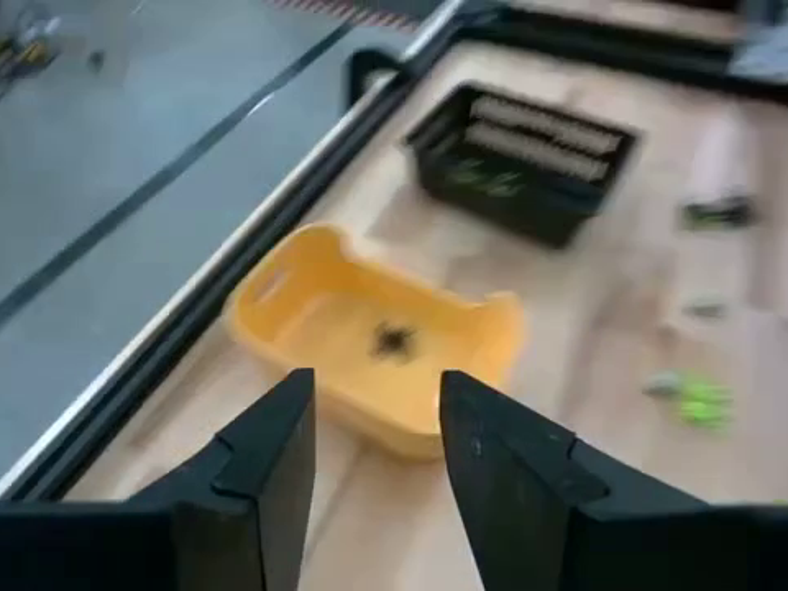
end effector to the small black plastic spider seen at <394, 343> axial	22.3 cm
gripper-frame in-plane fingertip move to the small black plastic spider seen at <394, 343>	3.1 cm right, 9.1 cm down
